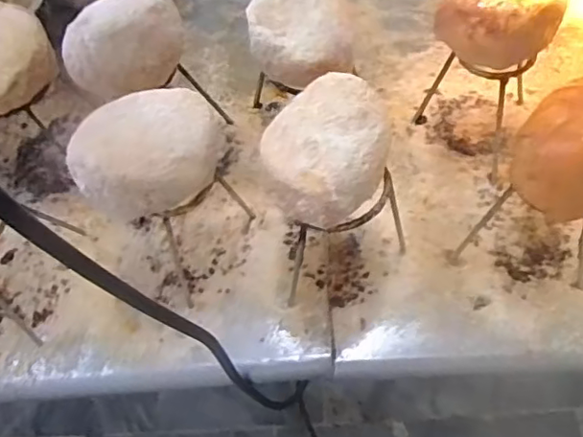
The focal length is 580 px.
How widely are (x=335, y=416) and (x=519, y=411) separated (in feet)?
1.46

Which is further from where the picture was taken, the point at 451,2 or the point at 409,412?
the point at 409,412

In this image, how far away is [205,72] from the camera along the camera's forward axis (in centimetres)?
94.2

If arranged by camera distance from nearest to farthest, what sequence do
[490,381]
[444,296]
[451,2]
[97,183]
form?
[97,183] → [451,2] → [444,296] → [490,381]

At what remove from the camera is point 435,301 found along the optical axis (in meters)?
0.69

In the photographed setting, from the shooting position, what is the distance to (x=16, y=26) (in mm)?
699

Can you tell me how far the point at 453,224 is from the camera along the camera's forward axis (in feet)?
2.44

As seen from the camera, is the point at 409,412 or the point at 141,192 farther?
the point at 409,412

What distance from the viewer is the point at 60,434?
1474 millimetres

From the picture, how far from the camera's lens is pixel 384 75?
911mm

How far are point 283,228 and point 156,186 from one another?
238 millimetres

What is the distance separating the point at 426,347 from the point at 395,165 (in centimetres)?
26.3

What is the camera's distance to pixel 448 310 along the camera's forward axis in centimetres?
68.3

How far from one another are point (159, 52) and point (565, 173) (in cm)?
44.3

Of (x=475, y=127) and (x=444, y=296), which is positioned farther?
(x=475, y=127)

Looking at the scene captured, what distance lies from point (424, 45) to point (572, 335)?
51.6 centimetres

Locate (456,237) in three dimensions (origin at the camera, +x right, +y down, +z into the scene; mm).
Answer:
(216, 25, 735)

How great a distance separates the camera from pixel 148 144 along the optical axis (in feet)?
1.84

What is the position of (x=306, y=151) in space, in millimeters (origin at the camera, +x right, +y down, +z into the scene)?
(16, -64, 562)

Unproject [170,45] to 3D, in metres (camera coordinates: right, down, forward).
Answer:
(-0.134, -0.193, 0.666)

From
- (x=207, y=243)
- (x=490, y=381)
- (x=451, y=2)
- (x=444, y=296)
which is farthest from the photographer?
(x=490, y=381)

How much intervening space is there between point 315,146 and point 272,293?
0.23m

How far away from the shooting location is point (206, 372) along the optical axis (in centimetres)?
69.8
